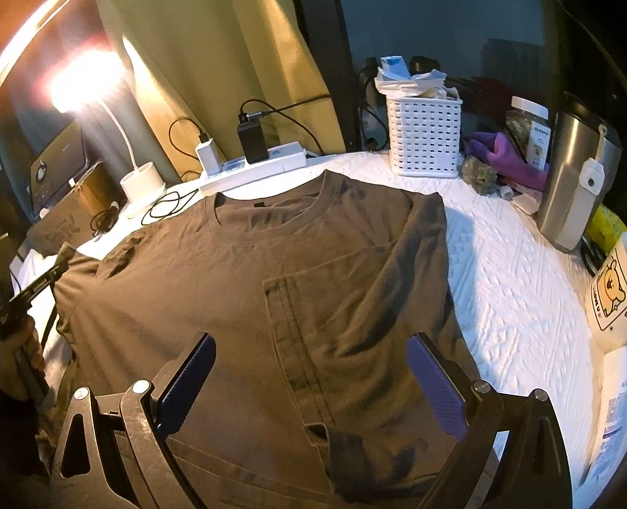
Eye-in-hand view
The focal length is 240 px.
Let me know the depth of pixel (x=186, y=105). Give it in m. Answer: 0.295m.
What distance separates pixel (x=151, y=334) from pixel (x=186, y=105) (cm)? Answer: 35.6cm.
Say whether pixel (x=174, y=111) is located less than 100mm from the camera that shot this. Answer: No.
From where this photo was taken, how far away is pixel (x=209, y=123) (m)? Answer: 0.338m.
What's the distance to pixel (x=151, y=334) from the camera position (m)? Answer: 0.198m.
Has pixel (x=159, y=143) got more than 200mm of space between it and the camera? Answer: Yes.
